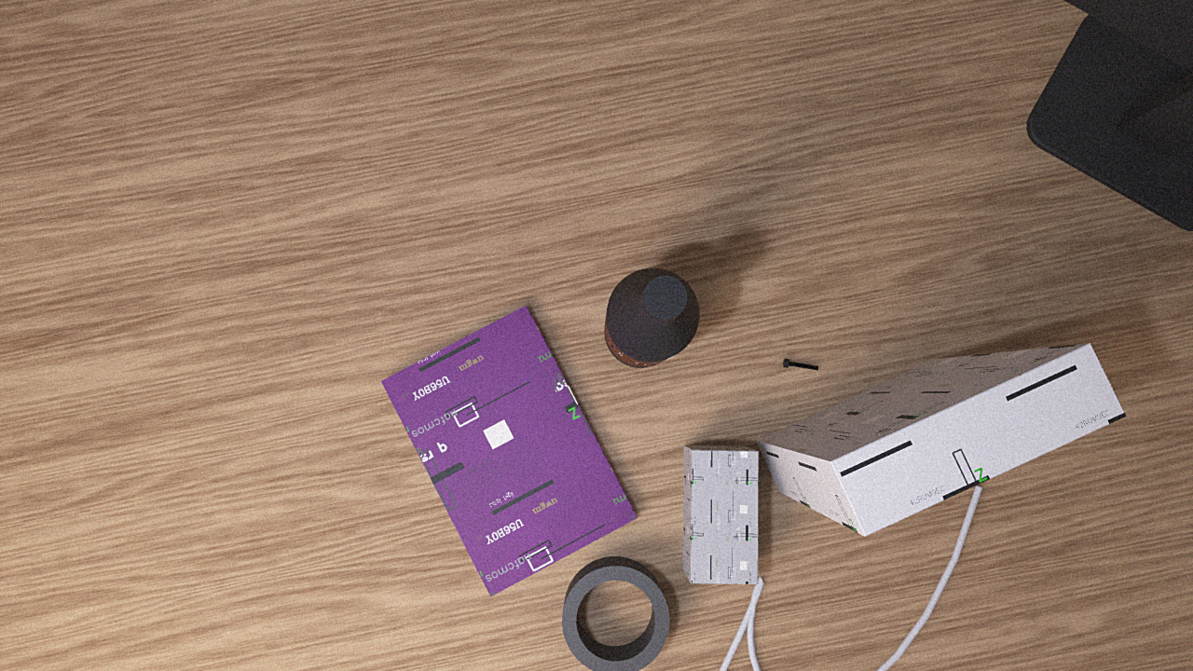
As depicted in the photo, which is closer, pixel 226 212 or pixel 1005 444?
pixel 1005 444

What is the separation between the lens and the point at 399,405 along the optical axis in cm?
83.3

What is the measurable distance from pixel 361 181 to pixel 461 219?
114mm

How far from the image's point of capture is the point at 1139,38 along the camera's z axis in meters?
0.767

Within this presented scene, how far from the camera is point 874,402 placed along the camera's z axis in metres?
0.752

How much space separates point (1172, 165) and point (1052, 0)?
0.706 feet

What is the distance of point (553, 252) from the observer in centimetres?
86.2

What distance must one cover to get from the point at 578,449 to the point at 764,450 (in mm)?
186

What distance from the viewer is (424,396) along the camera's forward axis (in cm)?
83.3

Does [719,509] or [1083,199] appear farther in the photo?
[1083,199]

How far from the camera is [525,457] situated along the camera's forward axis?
829 millimetres

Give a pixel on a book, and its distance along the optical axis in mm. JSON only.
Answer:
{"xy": [509, 450], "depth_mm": 830}

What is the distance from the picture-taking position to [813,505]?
0.705m

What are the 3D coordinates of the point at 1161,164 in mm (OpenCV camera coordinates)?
(591, -179, 860)

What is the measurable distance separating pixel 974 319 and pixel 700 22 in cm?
42.6

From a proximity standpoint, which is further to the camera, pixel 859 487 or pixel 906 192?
pixel 906 192

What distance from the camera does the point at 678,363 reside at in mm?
854

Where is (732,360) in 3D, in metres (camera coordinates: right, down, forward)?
(0.141, 0.026, 0.854)
